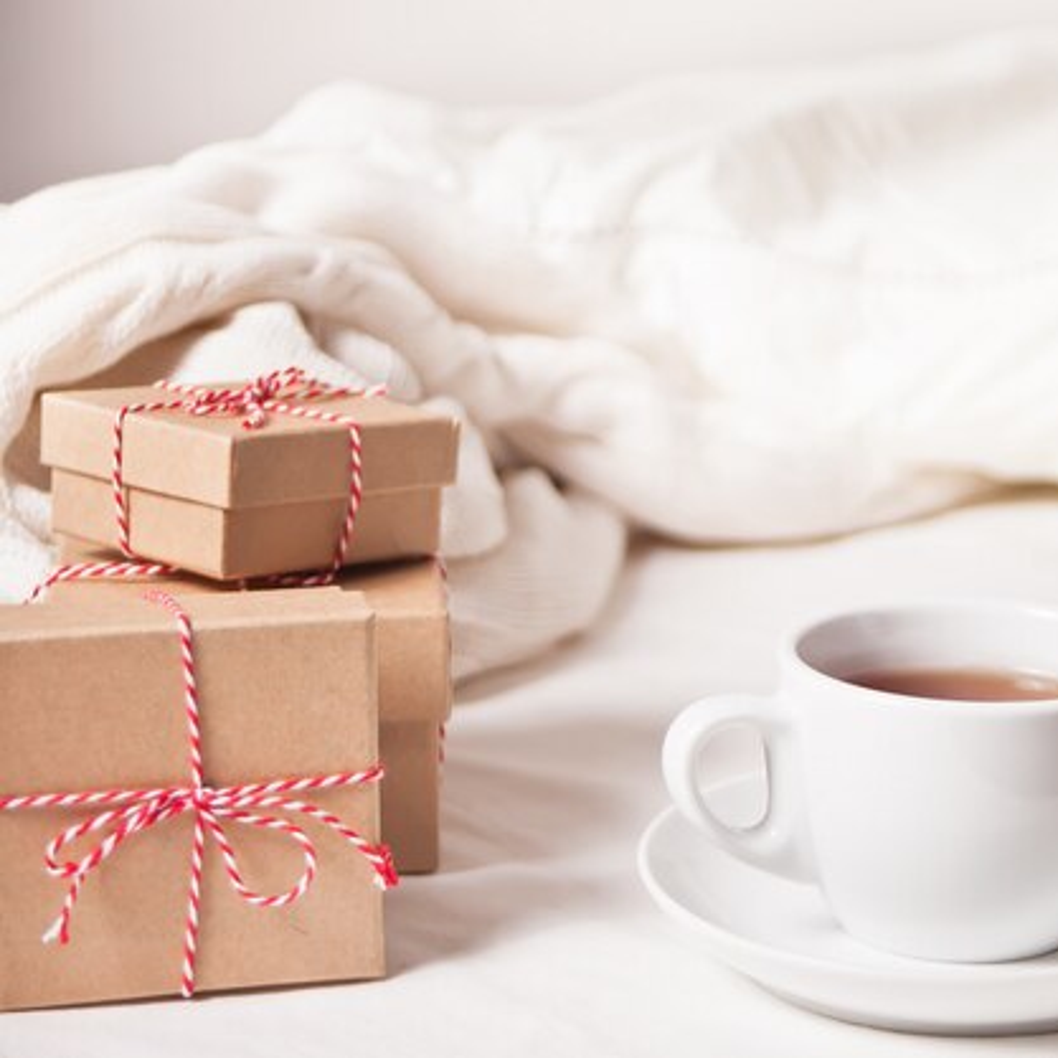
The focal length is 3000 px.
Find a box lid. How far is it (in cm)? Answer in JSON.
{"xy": [244, 450], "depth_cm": 77.4}
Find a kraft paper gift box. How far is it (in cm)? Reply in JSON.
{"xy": [249, 478], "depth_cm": 77.6}
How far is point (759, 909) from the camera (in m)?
0.720
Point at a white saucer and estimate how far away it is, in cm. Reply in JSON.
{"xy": [1046, 993], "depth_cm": 65.9}
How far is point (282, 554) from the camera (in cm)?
79.4
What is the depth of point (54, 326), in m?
0.906
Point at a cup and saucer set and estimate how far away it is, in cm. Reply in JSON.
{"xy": [960, 830], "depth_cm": 67.9}
